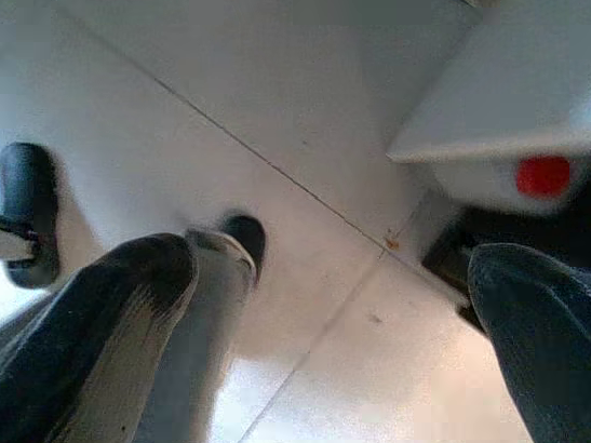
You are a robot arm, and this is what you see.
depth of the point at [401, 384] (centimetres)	65.1
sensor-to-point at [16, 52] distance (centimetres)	54.4
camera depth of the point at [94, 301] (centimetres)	6.6
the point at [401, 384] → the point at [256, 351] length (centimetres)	22.1
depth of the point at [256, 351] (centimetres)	62.9
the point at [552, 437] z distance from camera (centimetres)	7.4
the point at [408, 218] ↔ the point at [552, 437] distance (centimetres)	54.7
